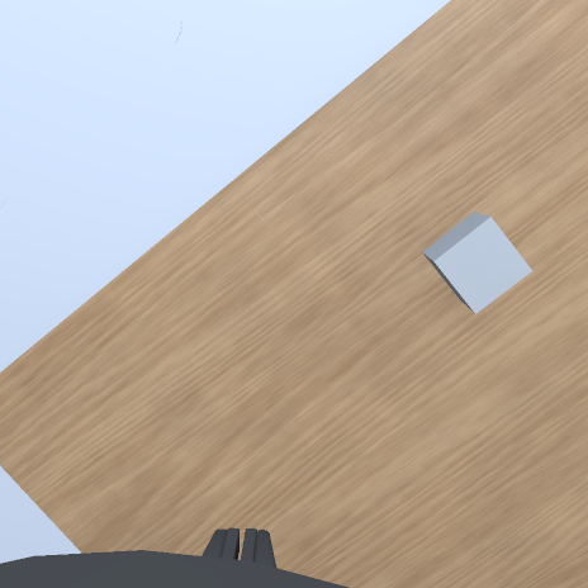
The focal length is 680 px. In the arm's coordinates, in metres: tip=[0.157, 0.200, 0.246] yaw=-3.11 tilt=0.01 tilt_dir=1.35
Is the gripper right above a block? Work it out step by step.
Block: at (477, 261)
Going straight down, the gripper lands at: (287, 271)
Offset right in the image ~ 0.104 m
Offset up in the image ~ 0.014 m
Image right, in the arm's axes = (cos(yaw), sin(yaw)) = (cos(-3.11), sin(-3.11)) = (-1.000, -0.032)
Image up, in the arm's axes = (-sin(yaw), cos(yaw)) = (0.032, -1.000)
Move = offset right * image right + offset up * image up = 0.104 * (-1.000, -0.032) + 0.014 * (0.032, -1.000) = (-0.104, -0.017) m
Goal = tip + move = (0.157, 0.200) + (-0.104, -0.017) = (0.053, 0.183) m
Distance to move = sqrt((-0.104)**2 + (-0.017)**2) = 0.105 m
Lined up (within 0.02 m)? 0.105 >= 0.02, so no
